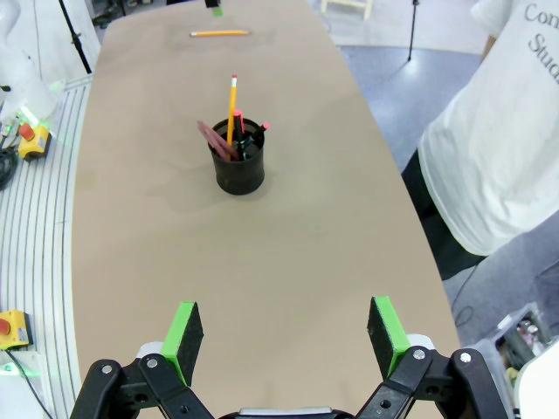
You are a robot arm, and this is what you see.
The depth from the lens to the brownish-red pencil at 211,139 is 43.8 cm.
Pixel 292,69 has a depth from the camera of 65.1 cm.
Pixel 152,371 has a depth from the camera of 8.7 cm.
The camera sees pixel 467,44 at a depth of 234.1 cm.
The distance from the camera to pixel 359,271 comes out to 47.6 cm.
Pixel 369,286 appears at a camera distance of 46.7 cm.
